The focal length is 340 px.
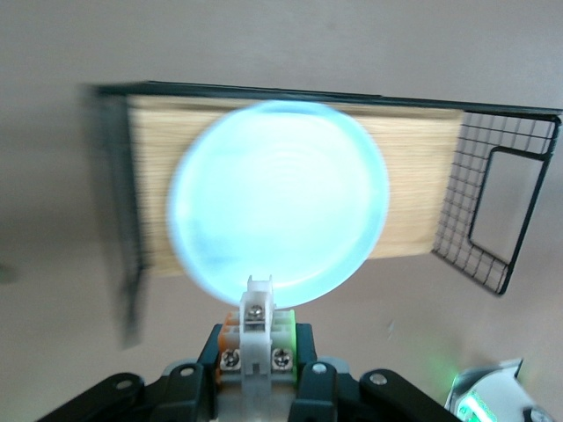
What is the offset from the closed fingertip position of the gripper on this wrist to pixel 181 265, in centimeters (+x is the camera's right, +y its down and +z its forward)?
(-7.9, -1.9, 13.2)

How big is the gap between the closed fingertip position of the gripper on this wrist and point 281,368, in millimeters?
40

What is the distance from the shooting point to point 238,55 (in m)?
0.40

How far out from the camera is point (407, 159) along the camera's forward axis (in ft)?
1.08

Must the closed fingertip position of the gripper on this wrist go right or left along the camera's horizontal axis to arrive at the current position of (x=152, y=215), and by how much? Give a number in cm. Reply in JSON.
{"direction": "left", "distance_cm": 9.7}

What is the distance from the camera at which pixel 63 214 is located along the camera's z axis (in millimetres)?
411

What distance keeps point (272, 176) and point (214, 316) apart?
31.5 cm

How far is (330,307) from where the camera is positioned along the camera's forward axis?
1.896 ft

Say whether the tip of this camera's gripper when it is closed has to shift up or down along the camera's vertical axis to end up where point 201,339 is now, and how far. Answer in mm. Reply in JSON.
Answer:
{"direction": "down", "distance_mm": 134}

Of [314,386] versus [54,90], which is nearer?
[314,386]

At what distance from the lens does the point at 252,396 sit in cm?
12.5

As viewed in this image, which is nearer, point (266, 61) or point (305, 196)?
point (305, 196)

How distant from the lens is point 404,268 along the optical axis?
23.24 inches

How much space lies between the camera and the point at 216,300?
0.52 meters

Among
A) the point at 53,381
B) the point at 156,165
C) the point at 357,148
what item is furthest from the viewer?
the point at 53,381

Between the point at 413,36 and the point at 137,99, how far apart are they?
1.229 feet

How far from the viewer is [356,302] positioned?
590mm

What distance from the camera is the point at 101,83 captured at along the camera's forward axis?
37.1 centimetres

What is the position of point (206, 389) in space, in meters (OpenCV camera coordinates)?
(-0.027, 0.061, 0.118)

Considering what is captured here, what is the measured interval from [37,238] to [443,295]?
65.9cm

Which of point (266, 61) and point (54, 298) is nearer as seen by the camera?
point (266, 61)

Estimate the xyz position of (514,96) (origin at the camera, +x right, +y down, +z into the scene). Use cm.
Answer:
(35.5, -18.3, 52.2)

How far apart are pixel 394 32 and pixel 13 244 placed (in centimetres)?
54.4

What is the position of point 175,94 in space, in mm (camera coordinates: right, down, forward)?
(-80, -89, 250)

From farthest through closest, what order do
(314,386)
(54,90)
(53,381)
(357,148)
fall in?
1. (53,381)
2. (54,90)
3. (357,148)
4. (314,386)

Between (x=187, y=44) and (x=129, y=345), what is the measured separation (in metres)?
0.42

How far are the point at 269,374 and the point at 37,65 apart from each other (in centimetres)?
39.9
